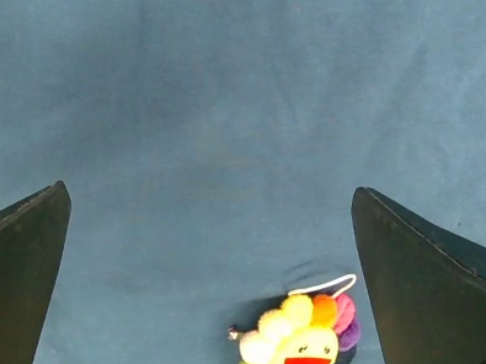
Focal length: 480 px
Horizontally in the image, the garment @ (220, 33) is, relative to the brooch, to the left.
Toward the garment @ (220, 33), the brooch must move in the image in this vertical direction: up.
